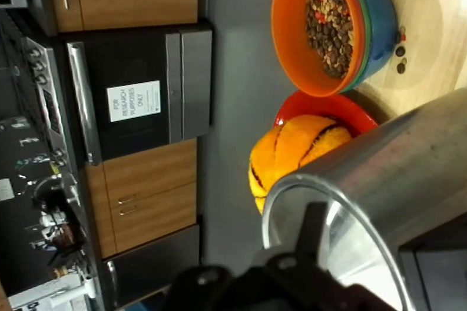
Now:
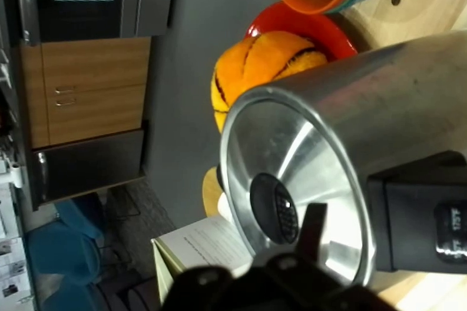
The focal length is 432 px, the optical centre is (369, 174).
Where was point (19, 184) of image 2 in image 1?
[92, 295]
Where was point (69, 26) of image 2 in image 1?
[125, 142]
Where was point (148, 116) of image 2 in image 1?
[202, 211]
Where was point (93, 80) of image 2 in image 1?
[149, 186]
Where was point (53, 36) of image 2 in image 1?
[112, 154]
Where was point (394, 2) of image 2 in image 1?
[400, 70]
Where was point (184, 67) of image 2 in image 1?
[228, 160]
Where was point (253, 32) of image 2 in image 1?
[280, 121]
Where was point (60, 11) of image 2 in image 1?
[117, 130]
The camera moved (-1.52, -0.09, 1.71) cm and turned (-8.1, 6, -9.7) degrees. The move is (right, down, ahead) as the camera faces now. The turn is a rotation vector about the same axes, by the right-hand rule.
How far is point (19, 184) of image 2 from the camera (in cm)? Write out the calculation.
Same point in image 1: (92, 295)
Lens distortion: small
Without the rotation = (92, 295) rotated by (8.1, -6, 9.7) degrees = (18, 184)
Disparity in x = 18 − 19 = -1 px, too small to triangulate
Depth ≈ 360.7 cm
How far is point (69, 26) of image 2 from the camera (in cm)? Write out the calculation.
Same point in image 1: (125, 142)
Lens distortion: small
Without the rotation = (125, 142) rotated by (8.1, -6, 9.7) degrees = (69, 26)
Disparity in x = 69 − 69 = 0 px, too small to triangulate
Depth ≈ 272.4 cm
